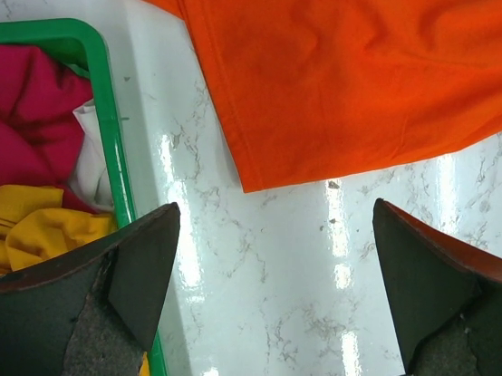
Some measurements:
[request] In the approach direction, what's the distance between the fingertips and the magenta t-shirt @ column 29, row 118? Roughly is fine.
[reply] 9 centimeters
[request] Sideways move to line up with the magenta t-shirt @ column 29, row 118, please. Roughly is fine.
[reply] left by 16 centimeters
